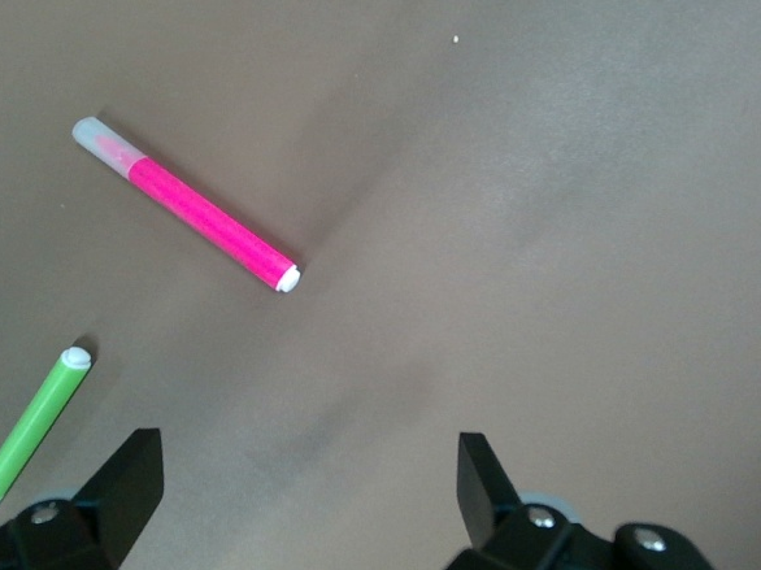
If the magenta pen at (191, 209) is struck on the side facing away from the green pen at (29, 434), which way does it get knocked from the camera's view, left or right?
left
If the camera panned left, would the green pen at (29, 434)'s distance from the centre of the view grow?
no
Calling sorted(objects, key=lambda o: o.y) on pixel coordinates with y pointing down, which is first, the magenta pen at (191, 209) or the green pen at (29, 434)?
the magenta pen
